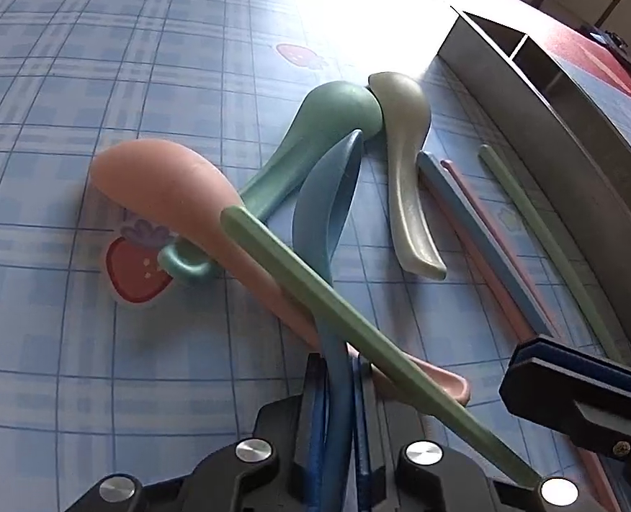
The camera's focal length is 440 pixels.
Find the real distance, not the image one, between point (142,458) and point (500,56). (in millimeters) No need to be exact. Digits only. 284
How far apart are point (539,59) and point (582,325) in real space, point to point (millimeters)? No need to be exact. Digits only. 236
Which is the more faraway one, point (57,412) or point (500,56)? point (500,56)
